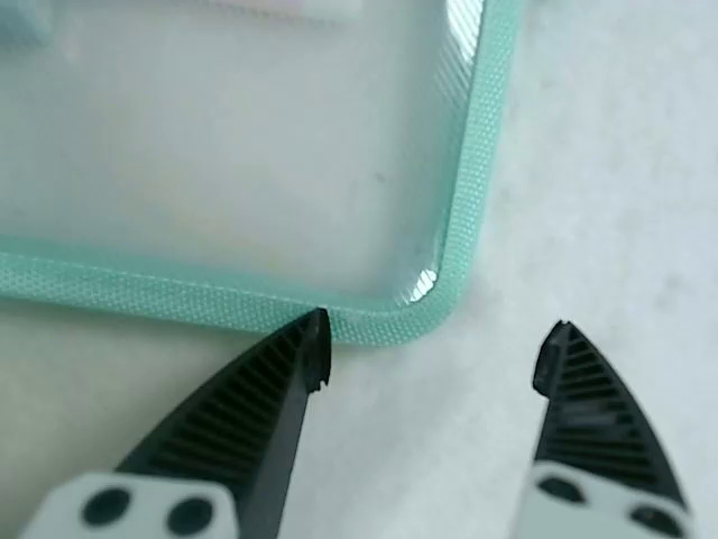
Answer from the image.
Prompt: If I'm looking through this camera, how far away is pixel (438,25)? I need it in m.
Response: 0.17

Prompt: what is distance of pixel (489,337) to the camera
I need it in m.
Response: 0.16

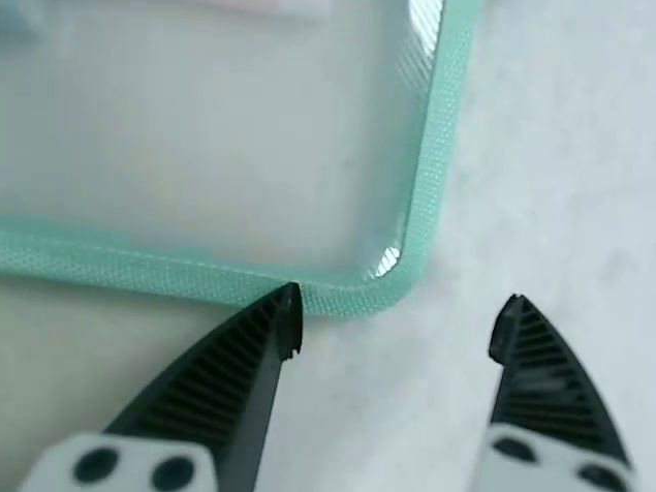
Prompt: If I'm looking through this camera, how far away is pixel (90,207)? I need it in m.
Response: 0.15

Prompt: what is distance of pixel (500,211) to the camera
I need it in m.
Response: 0.16

